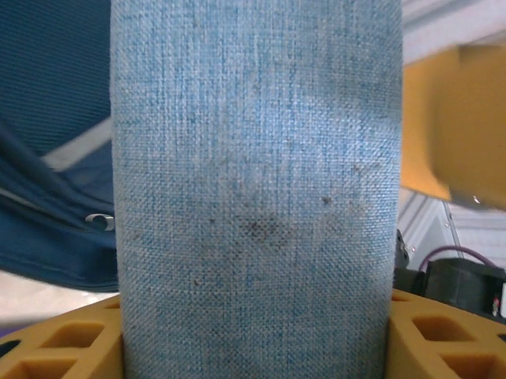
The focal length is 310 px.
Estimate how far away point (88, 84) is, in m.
0.156
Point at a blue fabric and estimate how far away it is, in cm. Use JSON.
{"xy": [257, 106], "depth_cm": 5.7}
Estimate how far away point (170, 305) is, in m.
0.059
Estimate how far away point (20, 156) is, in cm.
14.0
